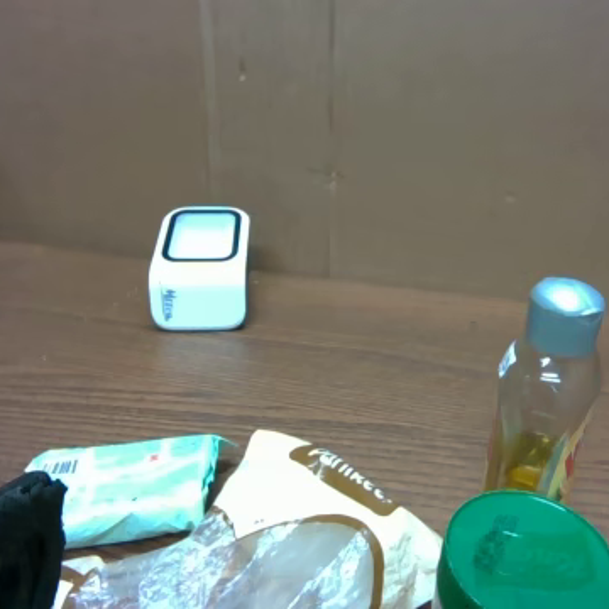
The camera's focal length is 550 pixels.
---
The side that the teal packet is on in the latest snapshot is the left.
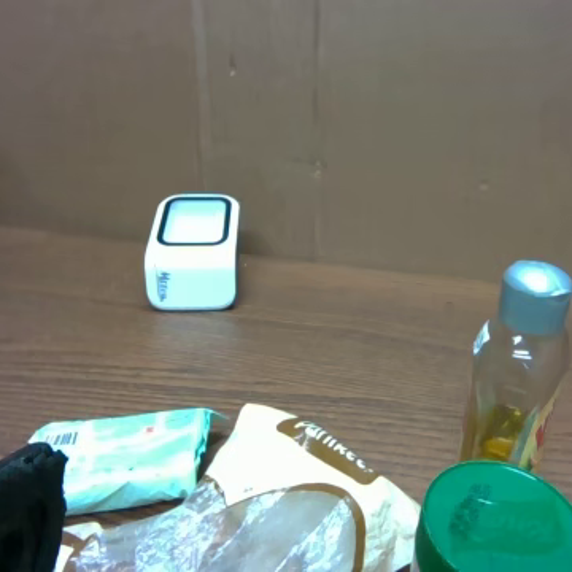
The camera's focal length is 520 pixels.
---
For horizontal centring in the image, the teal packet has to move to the right.
